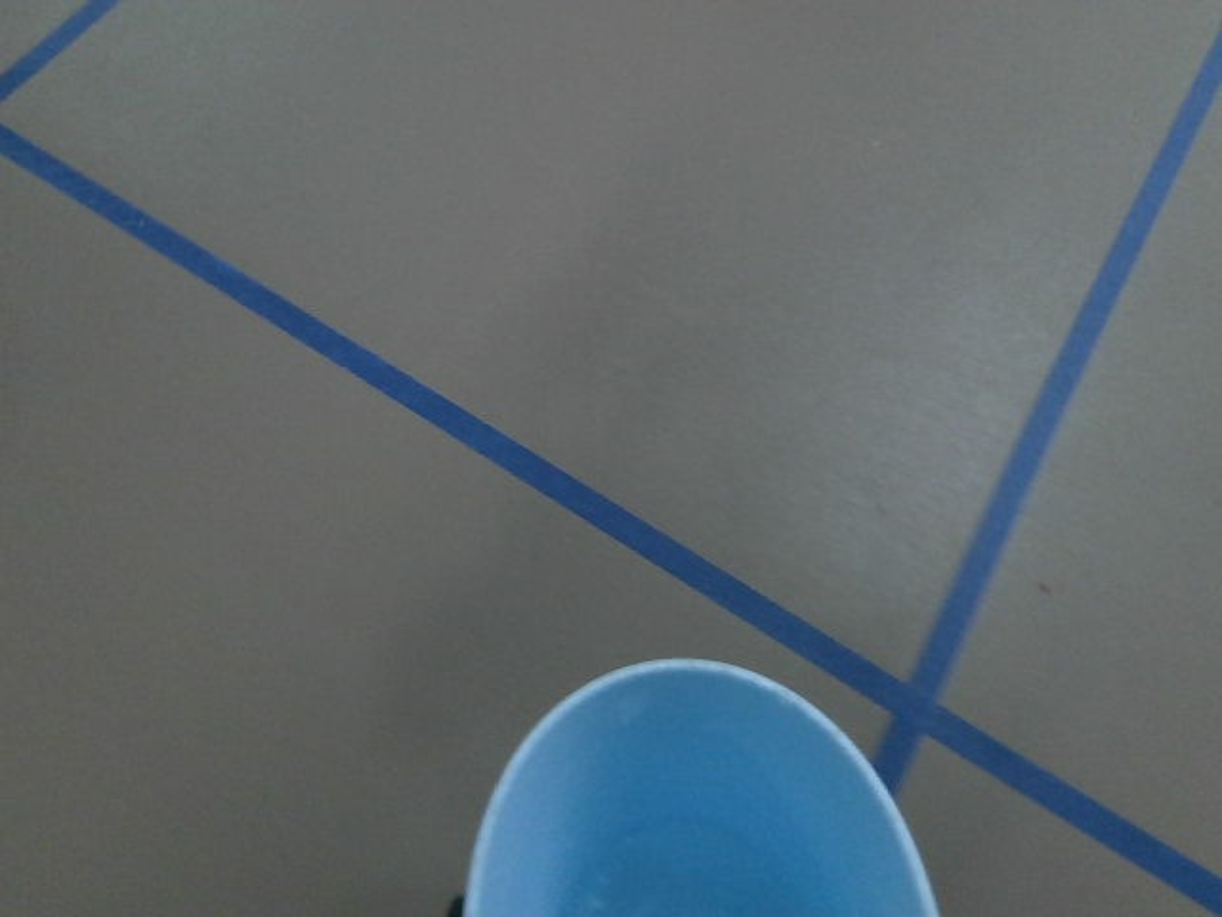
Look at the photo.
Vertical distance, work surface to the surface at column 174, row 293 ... 0.0 cm.
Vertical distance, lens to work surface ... 26.5 cm.
